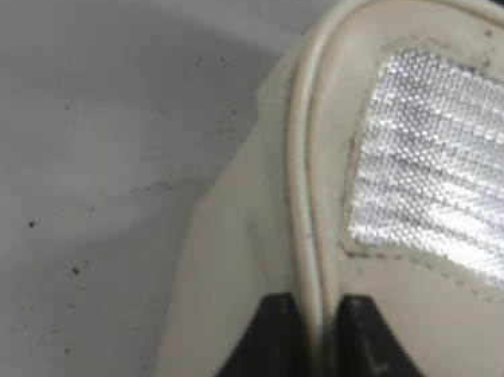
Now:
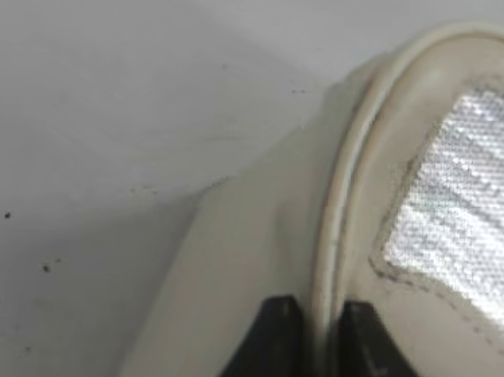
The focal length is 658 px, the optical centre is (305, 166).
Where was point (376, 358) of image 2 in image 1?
on the gripper
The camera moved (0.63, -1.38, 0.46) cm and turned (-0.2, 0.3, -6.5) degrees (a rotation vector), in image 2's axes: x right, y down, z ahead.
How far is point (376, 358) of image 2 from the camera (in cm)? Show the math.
In image 1: it moves with the camera, so can't triangulate
Estimated depth ≈ 9.3 cm
